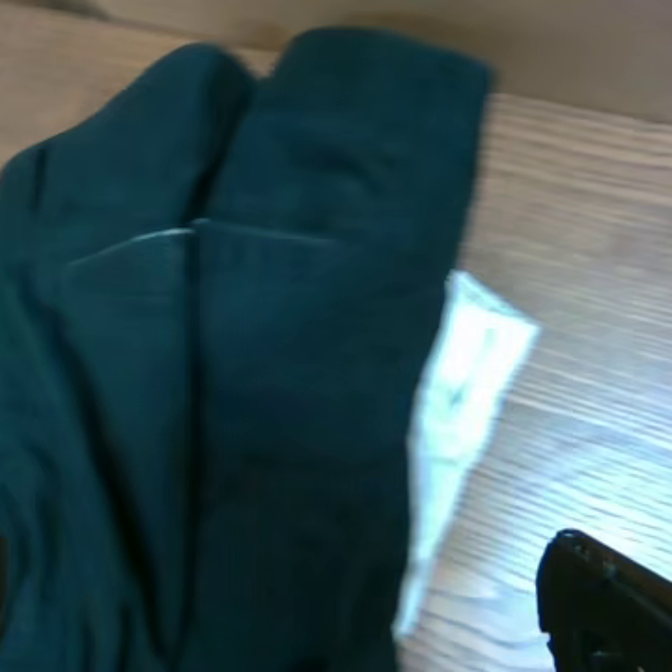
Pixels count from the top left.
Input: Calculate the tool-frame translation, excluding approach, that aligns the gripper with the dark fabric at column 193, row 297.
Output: left 3.6 cm and down 2.7 cm
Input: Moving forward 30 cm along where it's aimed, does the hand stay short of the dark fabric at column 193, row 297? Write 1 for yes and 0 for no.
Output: 0
